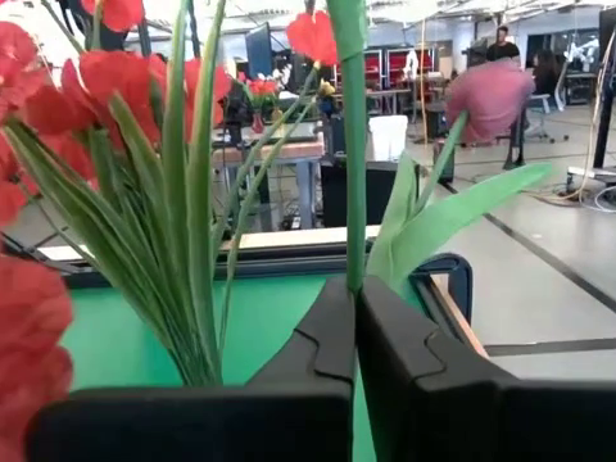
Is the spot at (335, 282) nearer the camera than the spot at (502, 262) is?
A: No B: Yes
B
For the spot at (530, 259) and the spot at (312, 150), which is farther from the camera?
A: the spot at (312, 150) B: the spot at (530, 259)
B
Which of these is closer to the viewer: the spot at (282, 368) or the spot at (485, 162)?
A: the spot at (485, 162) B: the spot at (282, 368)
B
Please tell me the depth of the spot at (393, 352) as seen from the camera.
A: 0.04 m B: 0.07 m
B
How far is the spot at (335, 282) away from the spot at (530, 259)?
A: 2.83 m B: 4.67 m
A
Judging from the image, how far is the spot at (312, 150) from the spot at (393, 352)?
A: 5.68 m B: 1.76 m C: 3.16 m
B
